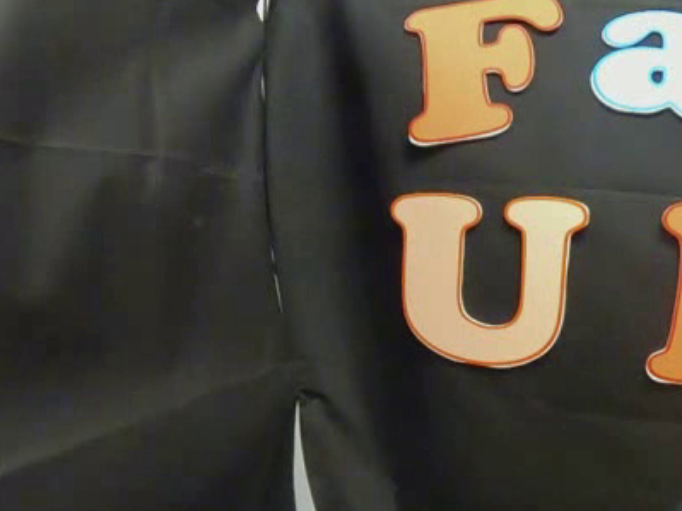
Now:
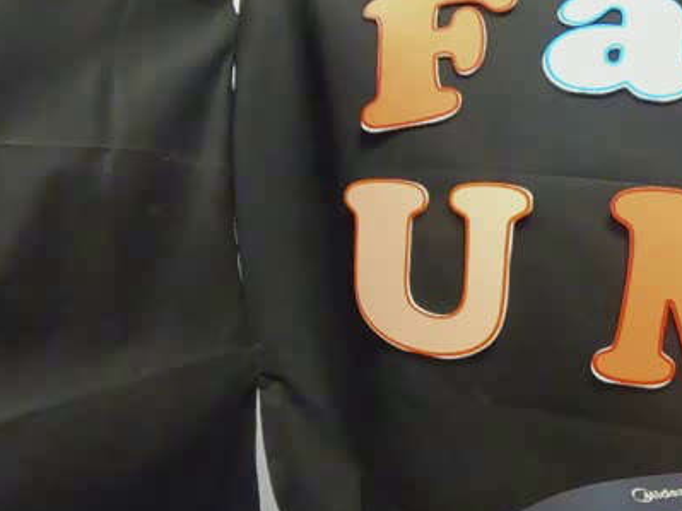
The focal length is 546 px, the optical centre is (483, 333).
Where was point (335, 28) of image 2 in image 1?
[371, 39]
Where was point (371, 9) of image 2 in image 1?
[413, 22]
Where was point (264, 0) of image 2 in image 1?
[292, 9]
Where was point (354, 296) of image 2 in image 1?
[402, 309]
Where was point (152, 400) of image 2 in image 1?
[204, 421]
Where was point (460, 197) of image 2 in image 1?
[516, 210]
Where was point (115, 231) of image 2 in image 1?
[161, 244]
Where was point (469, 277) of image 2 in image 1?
[525, 288]
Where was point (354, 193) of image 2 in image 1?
[402, 207]
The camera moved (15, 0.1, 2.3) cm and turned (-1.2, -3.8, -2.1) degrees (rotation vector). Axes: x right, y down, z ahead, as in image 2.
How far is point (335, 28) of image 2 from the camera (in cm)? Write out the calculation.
Same point in image 1: (371, 39)
Lens distortion: too large to triangulate
Depth by eye: about 84.0 cm
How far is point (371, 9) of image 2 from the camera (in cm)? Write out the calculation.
Same point in image 1: (413, 22)
Lens distortion: too large to triangulate
Depth by eye: about 81.0 cm
